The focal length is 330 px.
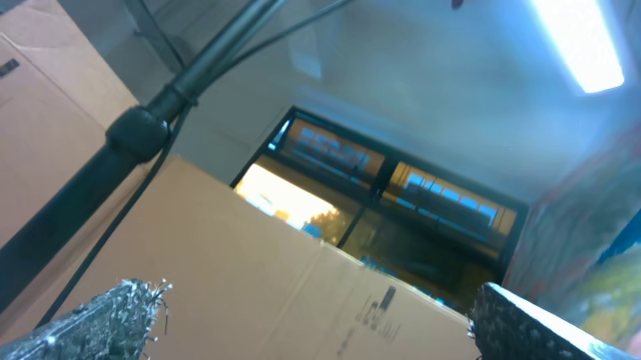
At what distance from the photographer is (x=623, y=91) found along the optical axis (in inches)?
73.68

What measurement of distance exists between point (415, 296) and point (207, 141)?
3.802 metres

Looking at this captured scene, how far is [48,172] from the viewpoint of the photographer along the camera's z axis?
38.43 inches

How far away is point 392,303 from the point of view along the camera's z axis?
2.967ft

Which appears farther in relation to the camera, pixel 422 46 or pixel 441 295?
pixel 441 295

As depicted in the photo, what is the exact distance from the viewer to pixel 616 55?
60.03 inches

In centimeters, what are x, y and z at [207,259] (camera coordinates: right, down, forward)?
(-35.0, 25.8, 103.3)

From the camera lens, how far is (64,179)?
40.33 inches

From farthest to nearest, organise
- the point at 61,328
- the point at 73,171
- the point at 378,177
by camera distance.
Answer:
the point at 378,177 > the point at 73,171 > the point at 61,328

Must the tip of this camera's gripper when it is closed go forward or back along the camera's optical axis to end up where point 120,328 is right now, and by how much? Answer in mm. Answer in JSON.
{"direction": "back", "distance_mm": 18}

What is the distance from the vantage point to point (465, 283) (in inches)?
115.52

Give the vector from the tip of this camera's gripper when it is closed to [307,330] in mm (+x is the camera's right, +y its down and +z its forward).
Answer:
(-26, 383, 793)

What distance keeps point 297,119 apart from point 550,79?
2872mm

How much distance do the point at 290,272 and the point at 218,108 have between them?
3970 mm

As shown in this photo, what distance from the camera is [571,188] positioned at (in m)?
2.288

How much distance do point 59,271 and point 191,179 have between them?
52.3 centimetres

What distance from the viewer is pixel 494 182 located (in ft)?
10.316

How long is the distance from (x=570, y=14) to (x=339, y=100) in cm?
235.4

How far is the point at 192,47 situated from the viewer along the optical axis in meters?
4.768

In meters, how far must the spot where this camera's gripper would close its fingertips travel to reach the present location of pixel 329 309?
0.883

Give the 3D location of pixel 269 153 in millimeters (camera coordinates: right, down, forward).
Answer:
(-599, -315, 4093)

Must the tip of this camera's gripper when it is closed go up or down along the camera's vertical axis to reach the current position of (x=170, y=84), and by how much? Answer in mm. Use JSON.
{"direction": "up", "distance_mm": 100}

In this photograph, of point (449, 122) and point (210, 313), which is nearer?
point (210, 313)

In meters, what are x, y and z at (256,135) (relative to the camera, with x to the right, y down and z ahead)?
(-0.779, -0.554, 4.180)

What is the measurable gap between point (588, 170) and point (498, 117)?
70.1 centimetres

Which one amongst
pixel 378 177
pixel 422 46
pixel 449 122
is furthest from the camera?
pixel 378 177

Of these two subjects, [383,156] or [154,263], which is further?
[383,156]
